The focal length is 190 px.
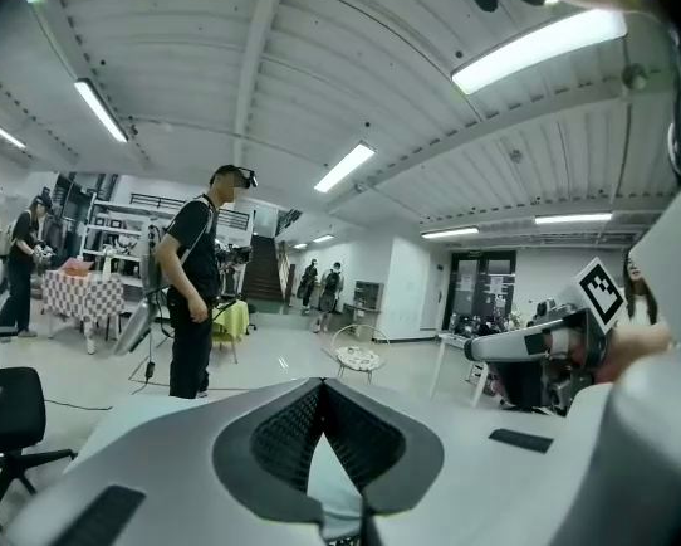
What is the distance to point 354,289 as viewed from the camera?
4.795 m

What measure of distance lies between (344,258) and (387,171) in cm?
314.4

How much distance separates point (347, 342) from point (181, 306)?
128.12 inches

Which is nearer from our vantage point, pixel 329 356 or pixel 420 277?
pixel 329 356

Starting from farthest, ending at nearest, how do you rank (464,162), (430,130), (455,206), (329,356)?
(455,206) > (329,356) > (464,162) > (430,130)

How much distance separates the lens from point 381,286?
413.1cm

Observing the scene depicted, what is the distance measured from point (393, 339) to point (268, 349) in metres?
2.886

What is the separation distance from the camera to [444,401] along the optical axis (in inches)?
69.47

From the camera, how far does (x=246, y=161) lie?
271.3cm

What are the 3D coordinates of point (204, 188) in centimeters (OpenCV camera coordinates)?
(-271.2, -177.0, 312.6)

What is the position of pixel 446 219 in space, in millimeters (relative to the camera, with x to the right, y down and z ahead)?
(2303, -1169, 3815)

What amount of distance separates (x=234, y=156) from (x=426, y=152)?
2.611 metres

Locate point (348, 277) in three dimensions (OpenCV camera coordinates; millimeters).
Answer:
(222, 119, 5152)

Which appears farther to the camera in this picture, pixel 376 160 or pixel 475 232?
pixel 475 232

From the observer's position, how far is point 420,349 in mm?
3862

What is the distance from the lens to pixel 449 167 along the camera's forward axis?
2.269m

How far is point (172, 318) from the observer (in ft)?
2.546

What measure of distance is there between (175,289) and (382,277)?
3857 millimetres

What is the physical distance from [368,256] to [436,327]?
2958mm

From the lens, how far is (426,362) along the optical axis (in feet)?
9.963

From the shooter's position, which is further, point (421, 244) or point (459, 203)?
point (421, 244)

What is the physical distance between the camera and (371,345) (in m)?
3.730

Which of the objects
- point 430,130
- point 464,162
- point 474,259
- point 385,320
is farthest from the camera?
point 474,259
